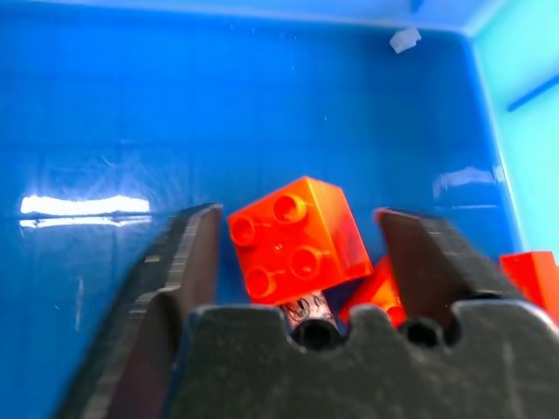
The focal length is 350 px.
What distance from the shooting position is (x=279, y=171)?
13.3 cm

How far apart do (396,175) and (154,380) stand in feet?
0.385

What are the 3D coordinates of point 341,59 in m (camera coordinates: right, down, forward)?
(0.029, -0.066, 0.152)

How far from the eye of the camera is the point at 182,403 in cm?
4.6

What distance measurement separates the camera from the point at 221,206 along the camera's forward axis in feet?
0.390

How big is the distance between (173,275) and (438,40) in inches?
6.51

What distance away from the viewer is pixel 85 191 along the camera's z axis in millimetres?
119

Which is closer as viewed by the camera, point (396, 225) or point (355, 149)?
point (396, 225)

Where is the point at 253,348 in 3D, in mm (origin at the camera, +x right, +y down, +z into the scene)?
(-3, 22, 53)

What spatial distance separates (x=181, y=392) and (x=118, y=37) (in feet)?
0.453

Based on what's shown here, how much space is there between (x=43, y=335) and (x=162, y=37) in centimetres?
11.7

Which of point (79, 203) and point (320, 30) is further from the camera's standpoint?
point (320, 30)

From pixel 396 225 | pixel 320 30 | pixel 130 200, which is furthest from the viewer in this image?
pixel 320 30

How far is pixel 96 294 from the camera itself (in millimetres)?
110

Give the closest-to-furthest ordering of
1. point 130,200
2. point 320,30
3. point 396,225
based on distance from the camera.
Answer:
point 396,225 < point 130,200 < point 320,30

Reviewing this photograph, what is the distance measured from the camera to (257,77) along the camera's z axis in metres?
0.143

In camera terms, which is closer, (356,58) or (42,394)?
(42,394)

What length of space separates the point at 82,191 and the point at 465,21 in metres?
0.179

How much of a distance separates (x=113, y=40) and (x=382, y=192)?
0.404 ft

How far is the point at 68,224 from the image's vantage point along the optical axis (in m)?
0.115

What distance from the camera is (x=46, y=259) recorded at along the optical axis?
0.111m

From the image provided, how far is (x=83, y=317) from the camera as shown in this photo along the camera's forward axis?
0.108m

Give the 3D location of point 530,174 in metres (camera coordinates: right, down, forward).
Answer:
(0.106, -0.014, 0.141)
